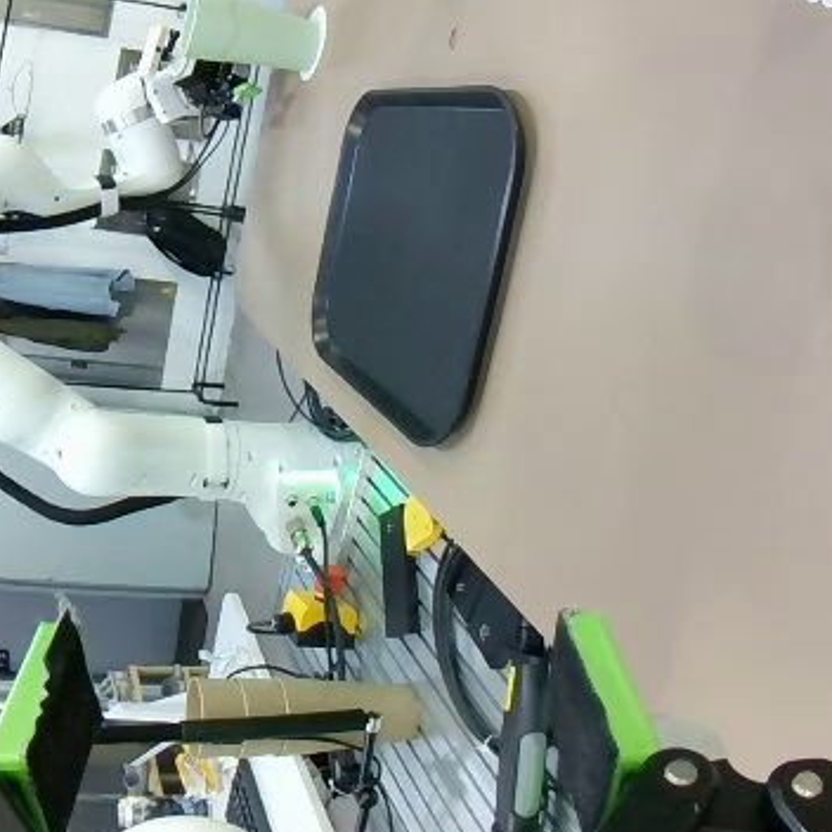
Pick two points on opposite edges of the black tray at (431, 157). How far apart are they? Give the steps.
Real size ~ 26.5 cm
Edges: (382, 413), (447, 88)
Size in the image = sqrt((447 - 382)**2 + (413 - 88)**2) = 331 px
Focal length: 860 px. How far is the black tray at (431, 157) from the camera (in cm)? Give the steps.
Depth = focal length * real size / size in the image = 860 * 26.5 / 331 = 68.9 cm
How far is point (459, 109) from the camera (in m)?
0.625
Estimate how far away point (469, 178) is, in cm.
60.8
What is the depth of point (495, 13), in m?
0.584
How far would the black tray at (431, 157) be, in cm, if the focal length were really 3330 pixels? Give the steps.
Depth = focal length * real size / size in the image = 3330 * 26.5 / 331 = 266.6 cm
